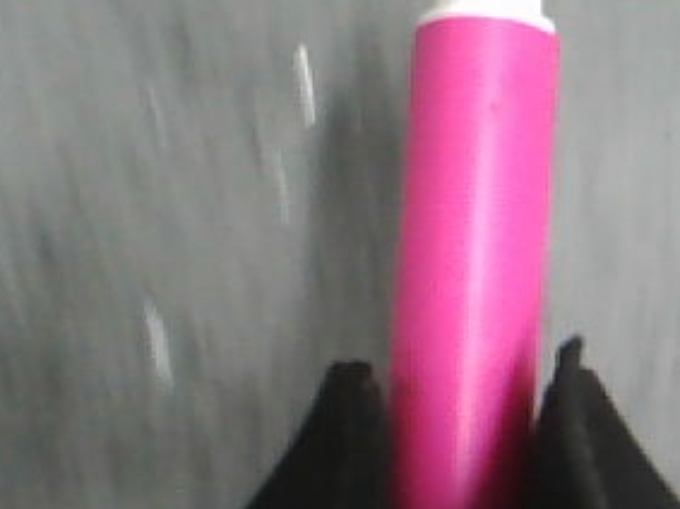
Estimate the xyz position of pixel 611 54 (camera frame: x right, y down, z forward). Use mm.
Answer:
(44, -33, 188)

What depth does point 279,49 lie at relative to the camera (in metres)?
0.193

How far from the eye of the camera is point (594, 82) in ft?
0.616

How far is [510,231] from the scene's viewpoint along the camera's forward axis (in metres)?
0.107

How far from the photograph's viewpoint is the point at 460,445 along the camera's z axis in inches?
4.14

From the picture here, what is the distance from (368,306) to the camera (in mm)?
186

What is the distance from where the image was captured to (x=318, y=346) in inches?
7.31

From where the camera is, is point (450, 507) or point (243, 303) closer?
point (450, 507)

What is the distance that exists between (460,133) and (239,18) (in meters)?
0.095

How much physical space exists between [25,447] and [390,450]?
9.7cm

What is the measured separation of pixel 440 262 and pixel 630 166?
8.7 centimetres

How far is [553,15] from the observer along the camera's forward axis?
0.624ft

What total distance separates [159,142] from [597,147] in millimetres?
70

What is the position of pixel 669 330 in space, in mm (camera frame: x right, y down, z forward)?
(51, 12, 181)

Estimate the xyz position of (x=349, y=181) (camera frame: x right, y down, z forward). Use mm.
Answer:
(1, -12, 189)

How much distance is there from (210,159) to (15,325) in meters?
0.038

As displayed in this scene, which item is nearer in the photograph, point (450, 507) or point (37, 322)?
point (450, 507)

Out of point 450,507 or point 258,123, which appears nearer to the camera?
point 450,507

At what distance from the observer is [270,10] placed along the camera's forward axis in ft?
0.637

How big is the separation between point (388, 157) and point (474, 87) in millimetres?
81

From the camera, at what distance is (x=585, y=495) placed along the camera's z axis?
3.50 inches
